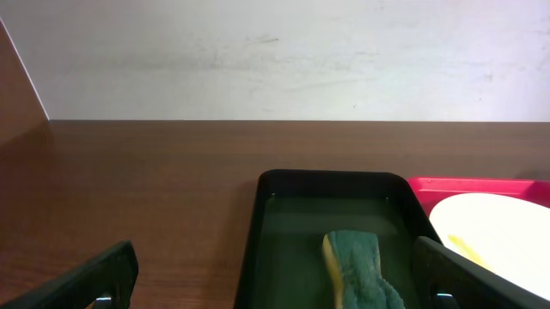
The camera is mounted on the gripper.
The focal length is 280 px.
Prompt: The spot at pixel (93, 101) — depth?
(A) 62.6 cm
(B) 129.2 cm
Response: A

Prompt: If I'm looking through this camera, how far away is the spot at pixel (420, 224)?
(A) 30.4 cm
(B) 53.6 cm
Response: A

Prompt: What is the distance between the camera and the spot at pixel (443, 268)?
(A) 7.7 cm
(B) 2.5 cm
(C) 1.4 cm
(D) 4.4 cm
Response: A

